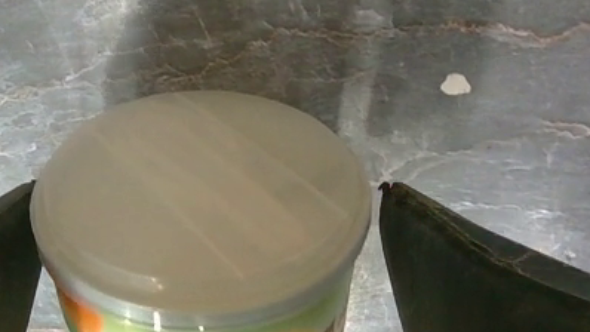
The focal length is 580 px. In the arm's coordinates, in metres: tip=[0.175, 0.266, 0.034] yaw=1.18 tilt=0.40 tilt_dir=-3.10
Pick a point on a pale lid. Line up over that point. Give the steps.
Pale lid: pixel (187, 209)
Spot straight below the gripper: (212, 203)
Error right in the picture: about 0.000 m
Error up in the picture: about 0.018 m
Picture right, in the arm's axes = (cos(yaw), sin(yaw)) = (cos(1.18), sin(1.18)) = (0.381, 0.925)
Picture up, in the arm's axes = (-sin(yaw), cos(yaw)) = (-0.925, 0.381)
Move = error right * picture right + error up * picture up = 0.000 * (0.381, 0.925) + 0.018 * (-0.925, 0.381) = (-0.017, 0.007) m
New position = tip + move = (0.175, 0.266) + (-0.017, 0.007) = (0.158, 0.273) m
Length of the move = sqrt((-0.017)^2 + 0.007^2) = 0.018 m
Lined up before moving (within 0.02 m)? 0.018 < 0.02, so yes
